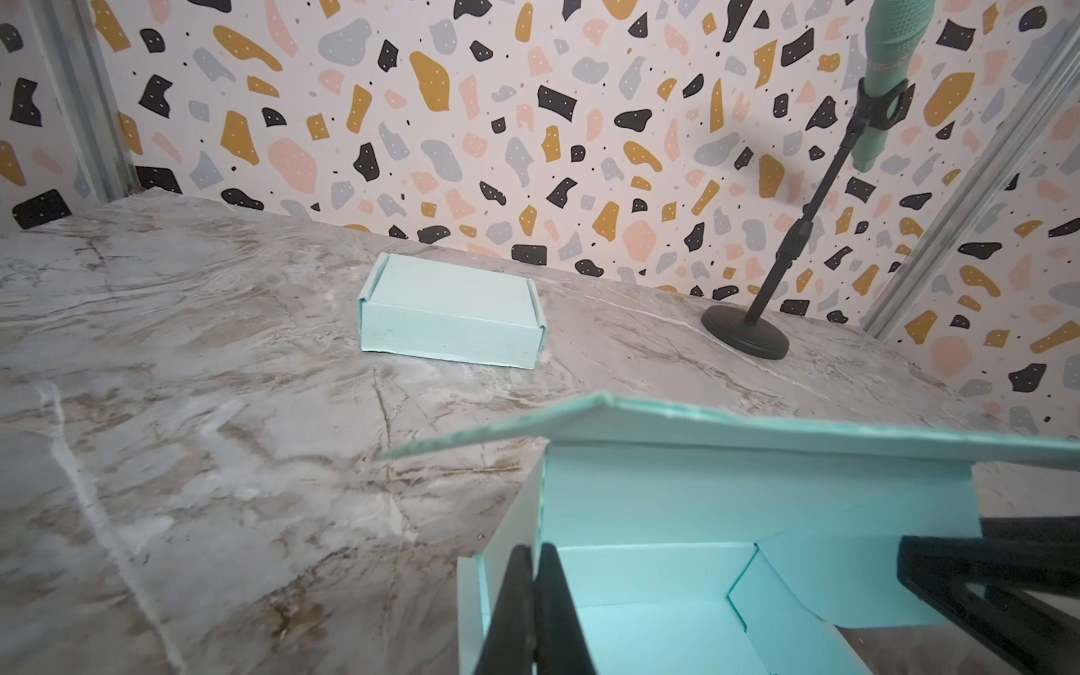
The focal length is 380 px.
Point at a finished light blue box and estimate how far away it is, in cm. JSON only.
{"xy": [436, 310], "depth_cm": 31.0}
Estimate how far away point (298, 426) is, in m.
0.240
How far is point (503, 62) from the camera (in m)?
0.473
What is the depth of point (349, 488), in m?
0.214
